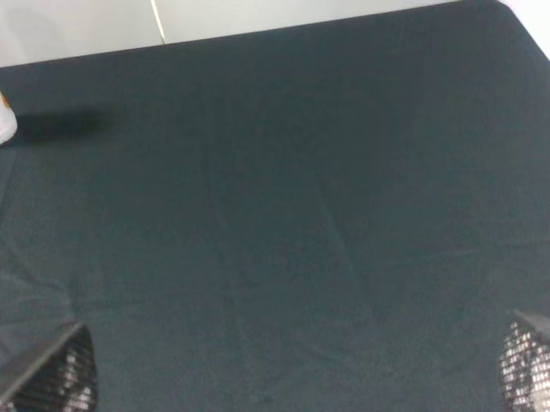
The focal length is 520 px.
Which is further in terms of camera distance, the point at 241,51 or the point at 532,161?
the point at 241,51

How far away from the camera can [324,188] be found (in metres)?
0.481

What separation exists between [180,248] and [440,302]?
217 millimetres

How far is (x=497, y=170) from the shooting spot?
480 mm

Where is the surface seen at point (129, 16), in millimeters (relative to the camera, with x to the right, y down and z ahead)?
(-170, -228, 619)

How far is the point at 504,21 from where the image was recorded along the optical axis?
62.6 centimetres

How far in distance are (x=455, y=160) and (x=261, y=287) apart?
0.224 metres

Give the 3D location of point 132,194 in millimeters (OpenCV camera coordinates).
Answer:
(-133, -14, 491)

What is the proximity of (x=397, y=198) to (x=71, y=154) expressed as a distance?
32.6 cm

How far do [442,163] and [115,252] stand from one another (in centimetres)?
30.9

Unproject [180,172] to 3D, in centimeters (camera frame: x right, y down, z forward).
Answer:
(-9.1, -3.6, 50.6)

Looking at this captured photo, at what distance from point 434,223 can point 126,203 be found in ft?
0.913

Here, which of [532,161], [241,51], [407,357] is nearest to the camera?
[407,357]

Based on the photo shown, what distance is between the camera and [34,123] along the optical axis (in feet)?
1.850

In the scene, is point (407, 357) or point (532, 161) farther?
point (532, 161)

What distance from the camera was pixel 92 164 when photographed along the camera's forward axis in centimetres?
51.9

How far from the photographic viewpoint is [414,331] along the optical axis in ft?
1.269

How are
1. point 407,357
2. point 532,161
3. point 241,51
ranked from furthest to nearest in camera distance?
1. point 241,51
2. point 532,161
3. point 407,357

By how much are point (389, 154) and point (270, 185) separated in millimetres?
120

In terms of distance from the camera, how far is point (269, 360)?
14.95 inches

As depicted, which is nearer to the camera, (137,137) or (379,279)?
(379,279)

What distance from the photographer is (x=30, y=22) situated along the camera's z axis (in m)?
0.605

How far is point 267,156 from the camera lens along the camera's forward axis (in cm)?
51.2
